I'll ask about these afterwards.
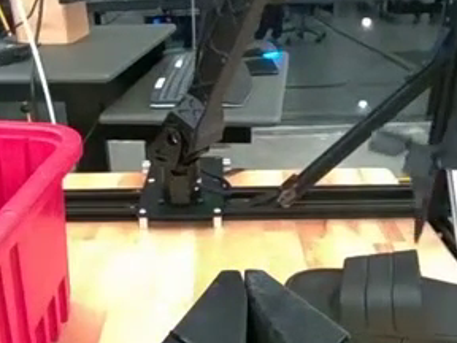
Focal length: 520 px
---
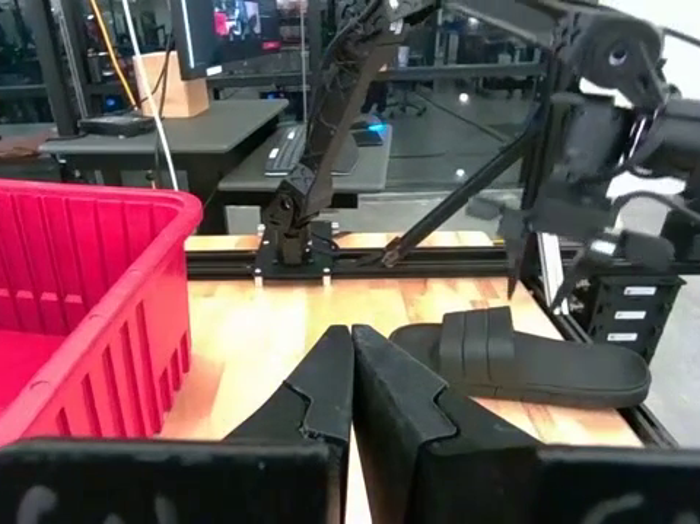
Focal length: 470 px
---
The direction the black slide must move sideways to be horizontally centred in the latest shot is left.
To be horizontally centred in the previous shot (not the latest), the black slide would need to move left.
